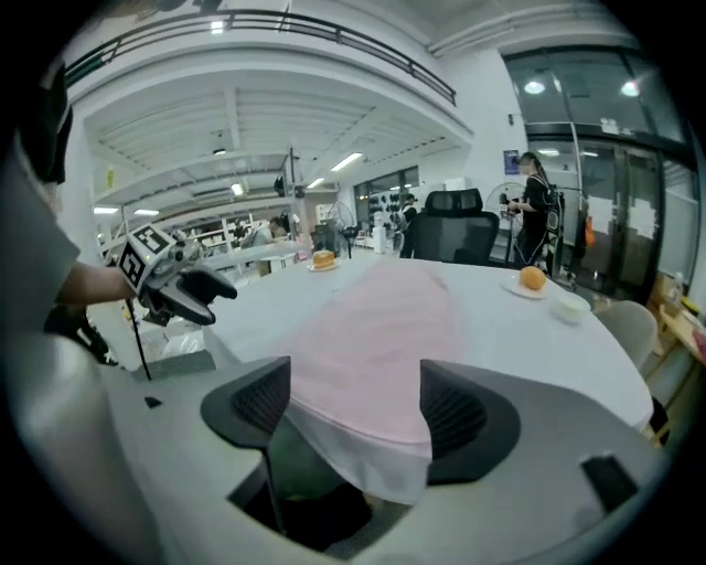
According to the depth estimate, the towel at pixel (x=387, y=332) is 0.30 meters from the camera.
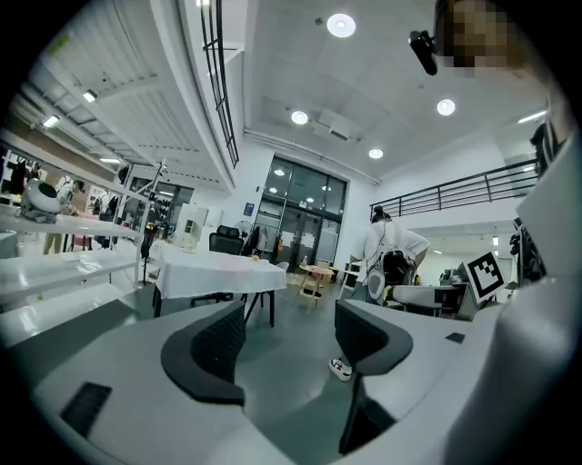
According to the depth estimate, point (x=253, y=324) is 1.45 meters from the camera.
